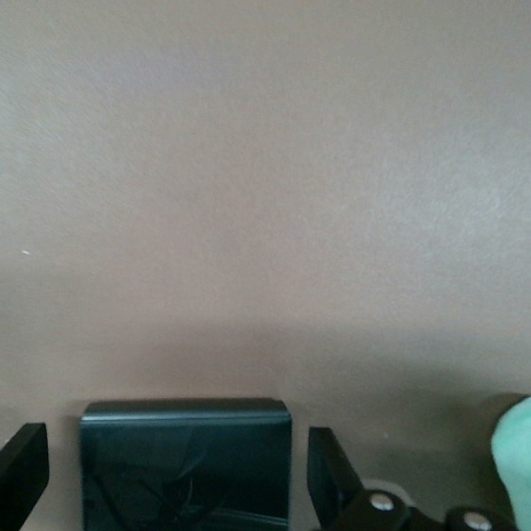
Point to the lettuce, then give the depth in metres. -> I don't see the lettuce anywhere in the frame.
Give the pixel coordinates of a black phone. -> <184, 476>
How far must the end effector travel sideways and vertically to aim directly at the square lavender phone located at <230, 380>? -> I can't find the square lavender phone in this picture.
